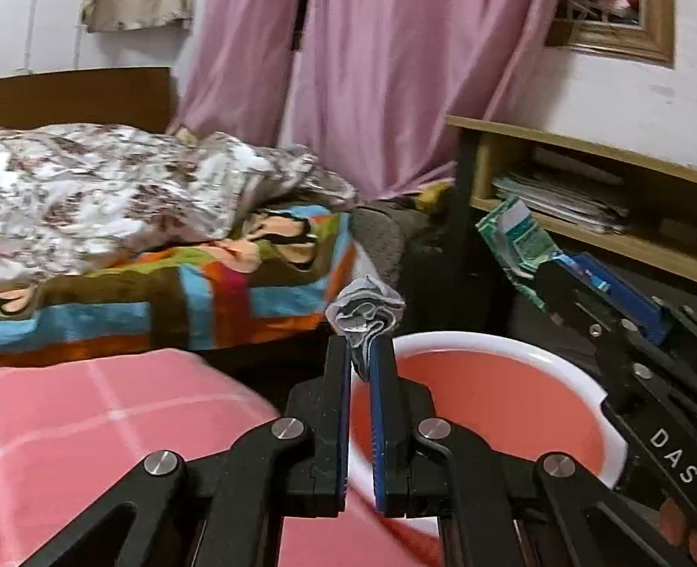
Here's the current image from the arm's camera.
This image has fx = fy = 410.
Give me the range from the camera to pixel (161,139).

Looks like 1472 millimetres.

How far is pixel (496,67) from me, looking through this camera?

It's roughly 794 millimetres from the lens.

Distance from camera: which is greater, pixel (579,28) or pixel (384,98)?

Pixel (384,98) is the more distant one.

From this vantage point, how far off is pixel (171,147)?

1374 millimetres or so.

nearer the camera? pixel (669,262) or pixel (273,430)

Pixel (273,430), by the look of it.

